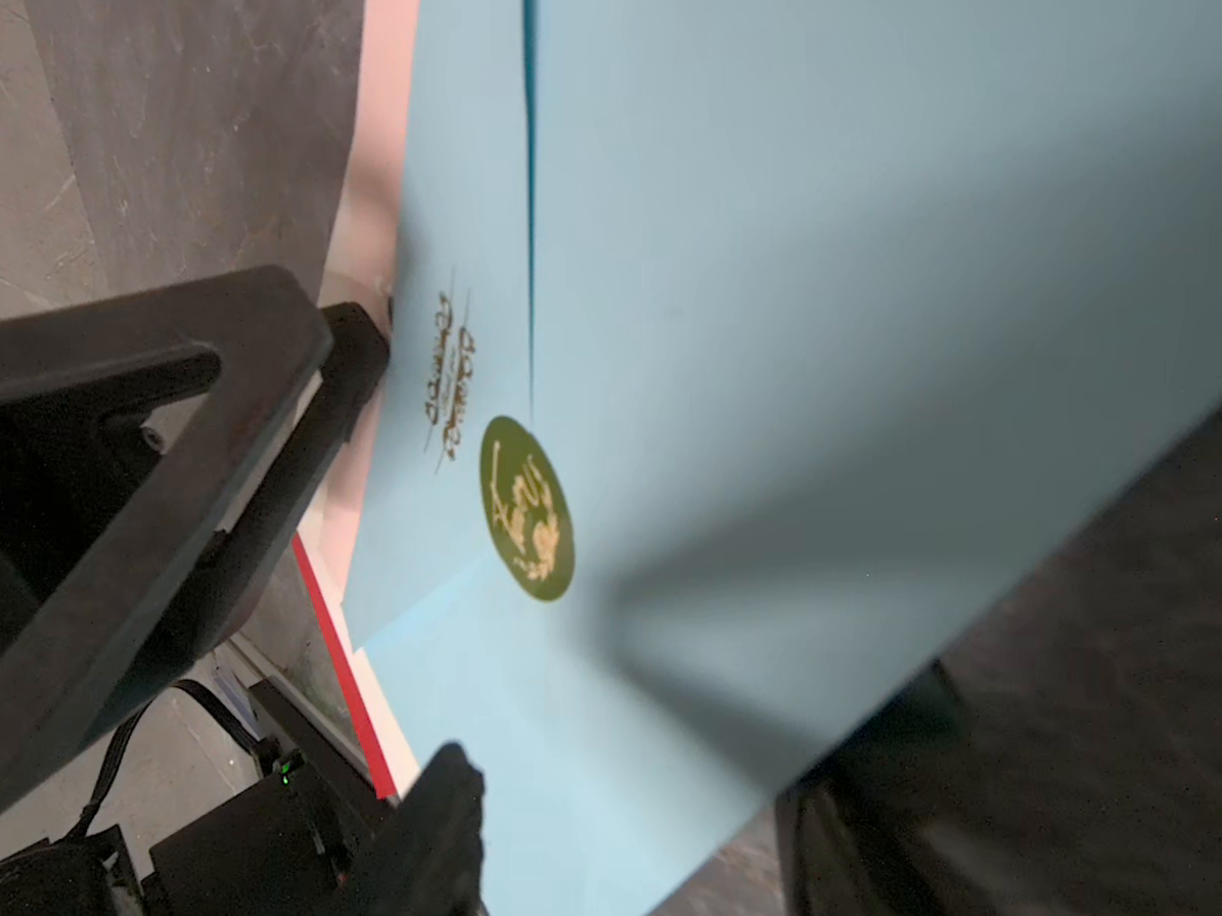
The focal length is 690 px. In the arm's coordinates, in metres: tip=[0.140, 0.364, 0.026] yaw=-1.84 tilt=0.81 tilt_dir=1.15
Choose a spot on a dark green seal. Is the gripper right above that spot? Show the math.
Dark green seal: at (527, 510)
Going straight down, the gripper lands at: (705, 721)
Offset right in the picture ≈ -0.043 m
Offset up in the picture ≈ 0.016 m
Picture right, in the arm's axes = (cos(yaw), sin(yaw)) = (cos(-1.84), sin(-1.84)) = (-0.266, -0.964)
Picture up, in the arm's axes = (-sin(yaw), cos(yaw)) = (0.964, -0.266)
Move = offset right · picture right + offset up · picture up = -0.043 · (-0.266, -0.964) + 0.016 · (0.964, -0.266) = (0.027, 0.037) m
Target = tip + move = (0.140, 0.364) + (0.027, 0.037) = (0.167, 0.401) m
Distance to move = √(0.027² + 0.037²) = 0.046 m
Lined up (within 0.02 m)? 0.046 ≥ 0.02, so no
